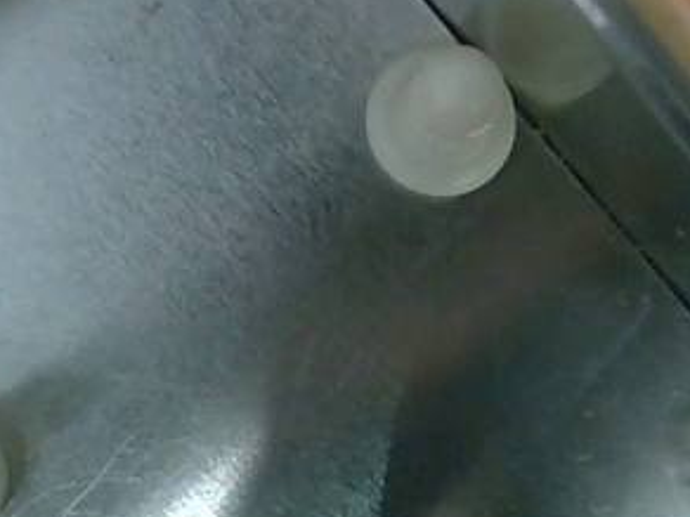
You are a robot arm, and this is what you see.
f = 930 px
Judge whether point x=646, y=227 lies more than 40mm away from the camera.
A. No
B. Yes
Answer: B. Yes
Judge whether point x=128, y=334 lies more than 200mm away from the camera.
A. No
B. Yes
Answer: A. No
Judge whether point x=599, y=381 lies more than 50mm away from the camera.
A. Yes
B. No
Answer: A. Yes
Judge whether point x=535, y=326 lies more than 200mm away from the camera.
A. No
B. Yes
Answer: A. No
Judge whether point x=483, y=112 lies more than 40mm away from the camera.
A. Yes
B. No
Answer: A. Yes
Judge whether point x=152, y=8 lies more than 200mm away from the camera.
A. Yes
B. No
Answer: B. No
